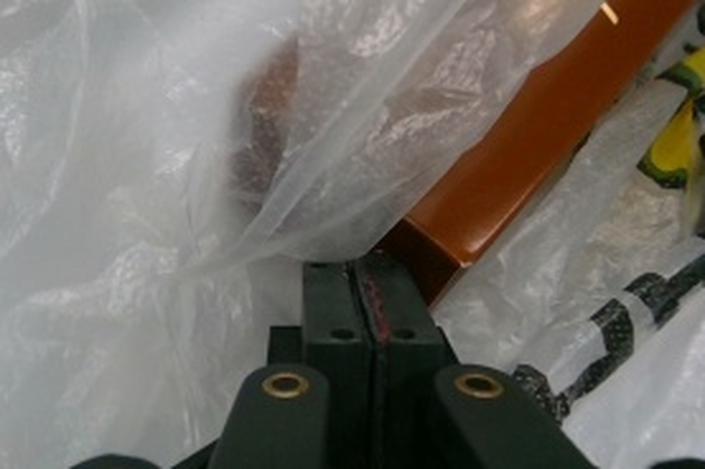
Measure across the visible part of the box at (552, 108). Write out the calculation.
True size ≈ 1.6 cm
Endpoints: (526, 85), (585, 137)
Size in the image = sqrt((585 - 526)^2 + (137 - 85)^2) = 79 px
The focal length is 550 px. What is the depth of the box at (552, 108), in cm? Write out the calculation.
Distance = focal length * true size / size in the image = 550 * 1.6 / 79 = 11.1 cm
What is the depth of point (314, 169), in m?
0.107
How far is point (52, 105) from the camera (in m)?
0.163
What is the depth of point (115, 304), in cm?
13.7
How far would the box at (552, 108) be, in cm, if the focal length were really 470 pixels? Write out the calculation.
Distance = focal length * true size / size in the image = 470 * 1.6 / 79 = 9.5 cm
